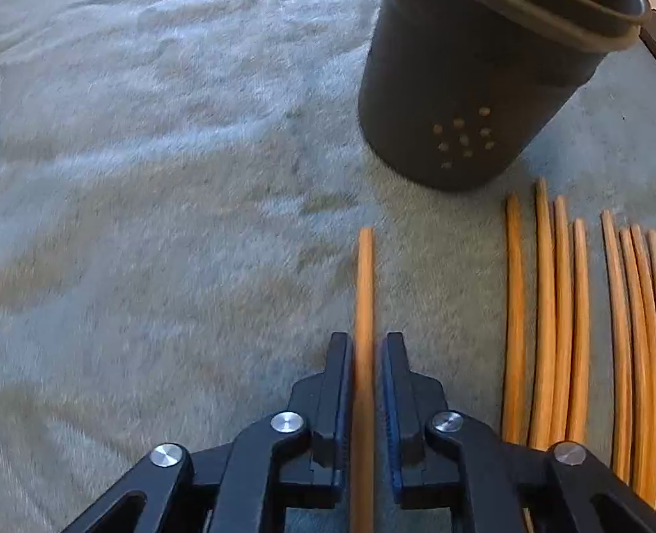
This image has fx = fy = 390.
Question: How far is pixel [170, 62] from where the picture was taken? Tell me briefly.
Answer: From the lens, pixel [170, 62] is about 16.8 cm away.

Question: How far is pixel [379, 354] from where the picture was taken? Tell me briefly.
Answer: From the lens, pixel [379, 354] is about 13.0 cm away.

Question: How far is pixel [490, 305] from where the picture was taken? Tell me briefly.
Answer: From the lens, pixel [490, 305] is about 13.8 cm away.

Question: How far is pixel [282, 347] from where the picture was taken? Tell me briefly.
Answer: From the lens, pixel [282, 347] is about 12.9 cm away.

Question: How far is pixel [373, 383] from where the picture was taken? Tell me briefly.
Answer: From the lens, pixel [373, 383] is about 12.6 cm away.

